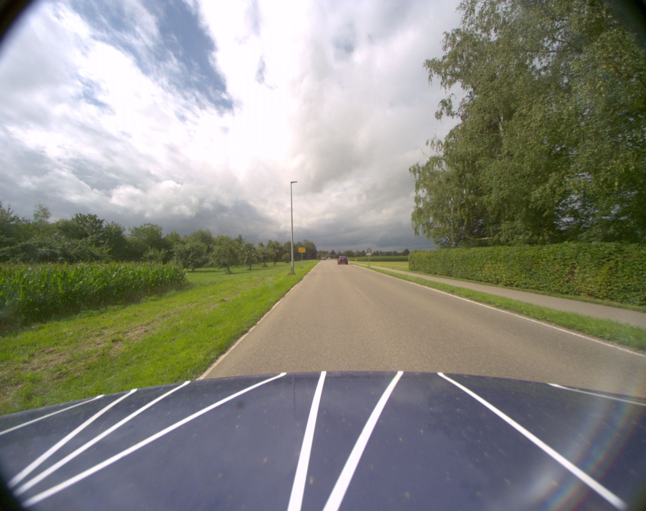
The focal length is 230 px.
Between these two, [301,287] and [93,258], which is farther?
[93,258]

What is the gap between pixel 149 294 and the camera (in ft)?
39.0

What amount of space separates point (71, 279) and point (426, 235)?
1114 inches

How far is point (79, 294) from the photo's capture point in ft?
28.0

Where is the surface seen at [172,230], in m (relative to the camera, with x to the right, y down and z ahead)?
(-41.21, -7.32, 61.45)

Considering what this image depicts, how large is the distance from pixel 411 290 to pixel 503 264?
707 centimetres

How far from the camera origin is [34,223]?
114 ft

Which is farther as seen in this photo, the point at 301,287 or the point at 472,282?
the point at 472,282

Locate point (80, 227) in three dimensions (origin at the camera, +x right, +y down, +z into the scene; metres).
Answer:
(-43.50, -5.52, 40.54)

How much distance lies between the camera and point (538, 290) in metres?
12.0

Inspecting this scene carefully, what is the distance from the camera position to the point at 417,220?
2362cm

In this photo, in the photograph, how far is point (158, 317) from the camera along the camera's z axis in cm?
744

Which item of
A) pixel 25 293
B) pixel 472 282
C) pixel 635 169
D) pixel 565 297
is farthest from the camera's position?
pixel 472 282

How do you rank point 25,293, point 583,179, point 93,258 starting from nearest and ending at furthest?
1. point 25,293
2. point 583,179
3. point 93,258

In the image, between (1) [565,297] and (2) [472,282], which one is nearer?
(1) [565,297]

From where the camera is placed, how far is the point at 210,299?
10.4 metres

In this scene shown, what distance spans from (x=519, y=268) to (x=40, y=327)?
19.8 metres

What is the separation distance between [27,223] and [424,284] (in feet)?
194

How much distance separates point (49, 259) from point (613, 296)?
115ft

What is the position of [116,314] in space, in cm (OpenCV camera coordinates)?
(-749, 201, 816)

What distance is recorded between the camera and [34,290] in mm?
7331

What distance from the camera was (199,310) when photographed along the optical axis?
8.27m

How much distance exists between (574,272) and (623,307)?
6.82ft
